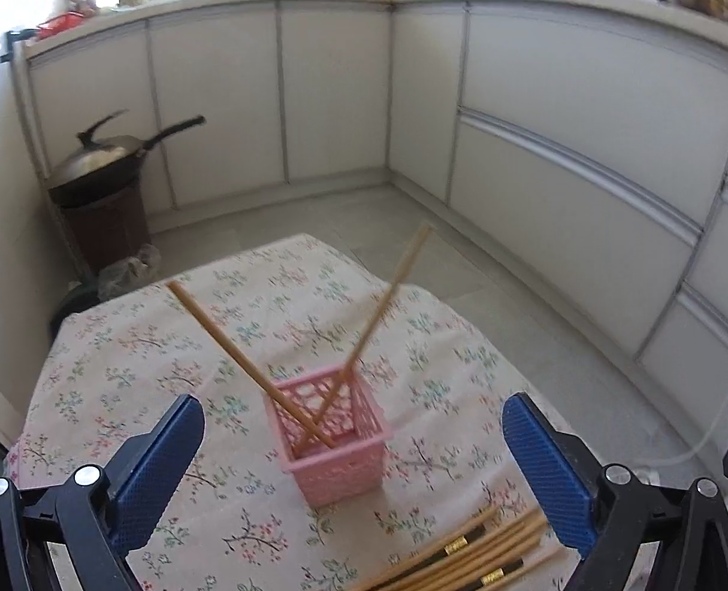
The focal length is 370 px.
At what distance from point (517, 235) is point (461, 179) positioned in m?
0.256

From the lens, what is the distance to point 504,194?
90.0 centimetres

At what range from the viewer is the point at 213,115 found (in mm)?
994

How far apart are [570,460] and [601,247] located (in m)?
0.764

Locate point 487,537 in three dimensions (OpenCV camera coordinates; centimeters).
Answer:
(10.8, 20.9, 25.7)

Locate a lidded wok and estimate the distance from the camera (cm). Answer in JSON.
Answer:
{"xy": [104, 163], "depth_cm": 67.5}

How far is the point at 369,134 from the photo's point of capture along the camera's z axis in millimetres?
1292

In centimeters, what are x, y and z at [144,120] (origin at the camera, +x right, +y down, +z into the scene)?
(-66.7, -53.7, 88.8)

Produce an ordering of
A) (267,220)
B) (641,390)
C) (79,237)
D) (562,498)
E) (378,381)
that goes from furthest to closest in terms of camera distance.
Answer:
(267,220) > (79,237) > (641,390) > (378,381) > (562,498)

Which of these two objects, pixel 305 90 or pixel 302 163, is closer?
pixel 305 90

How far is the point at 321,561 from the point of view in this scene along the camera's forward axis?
24.5cm

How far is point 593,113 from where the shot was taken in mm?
574

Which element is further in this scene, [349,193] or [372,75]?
[349,193]

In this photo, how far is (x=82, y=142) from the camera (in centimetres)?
69.4

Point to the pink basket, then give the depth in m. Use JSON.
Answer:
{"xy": [335, 453], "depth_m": 0.225}

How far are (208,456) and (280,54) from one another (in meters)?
1.131

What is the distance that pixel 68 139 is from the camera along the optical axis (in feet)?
2.556

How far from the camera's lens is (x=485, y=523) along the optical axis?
27.2 cm

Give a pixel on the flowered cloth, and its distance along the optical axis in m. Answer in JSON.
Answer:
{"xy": [128, 384], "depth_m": 0.364}

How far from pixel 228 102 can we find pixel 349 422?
1.061 m
